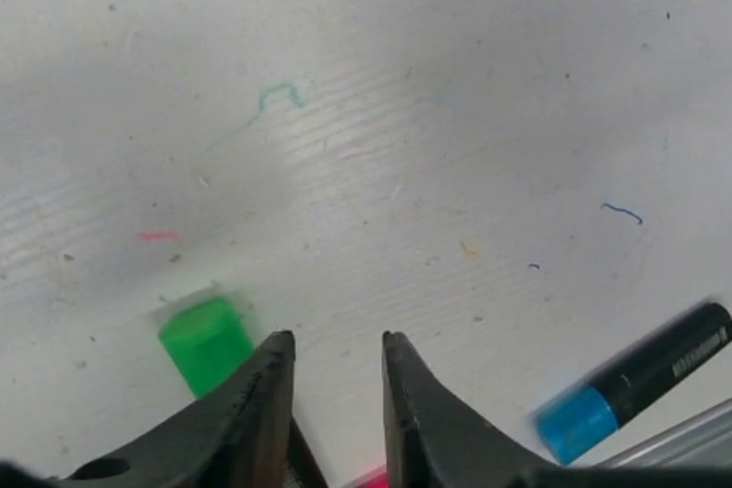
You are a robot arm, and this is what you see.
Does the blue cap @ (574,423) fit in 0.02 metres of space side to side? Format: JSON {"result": false}
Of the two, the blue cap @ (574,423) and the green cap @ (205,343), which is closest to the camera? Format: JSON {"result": "green cap"}
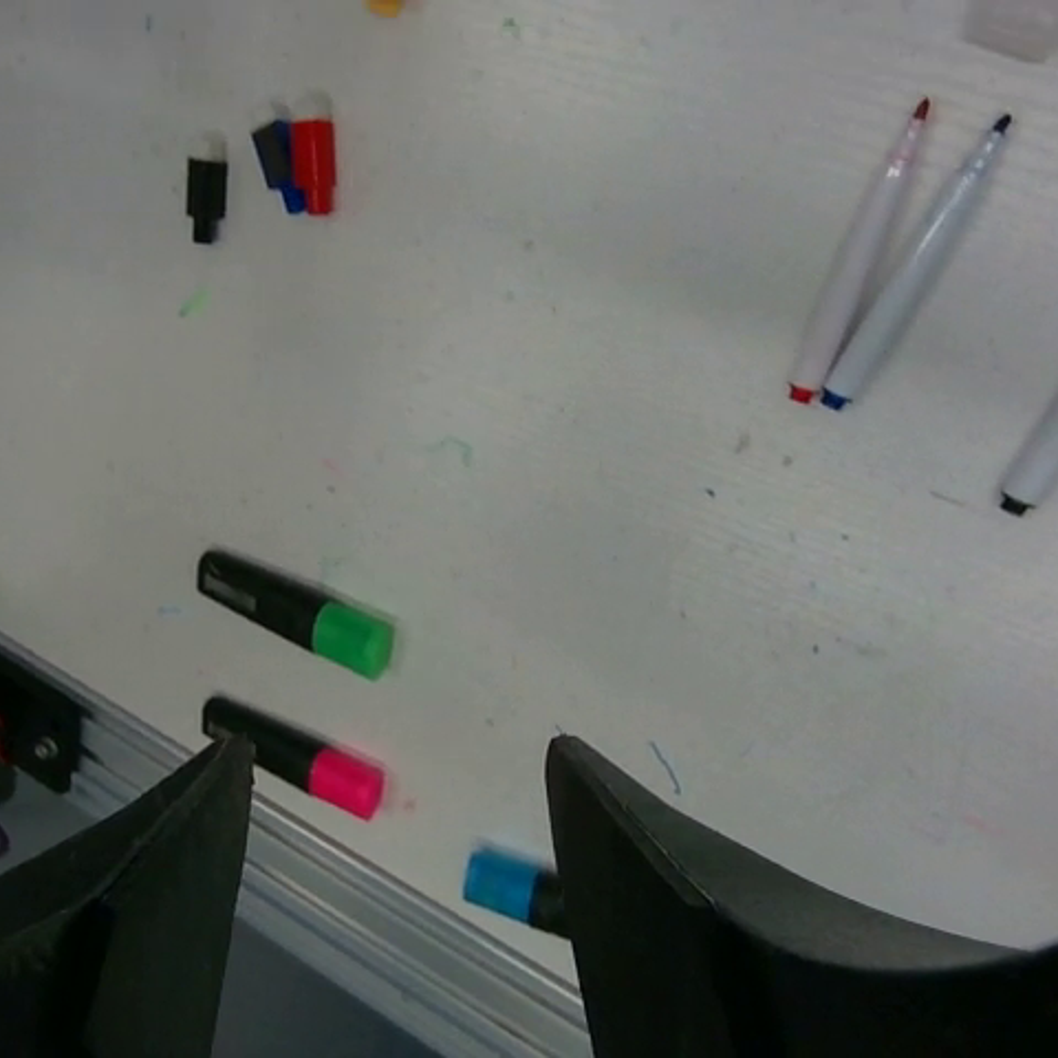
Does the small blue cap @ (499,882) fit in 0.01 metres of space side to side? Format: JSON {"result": false}
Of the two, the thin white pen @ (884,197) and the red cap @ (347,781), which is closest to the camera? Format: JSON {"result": "thin white pen"}
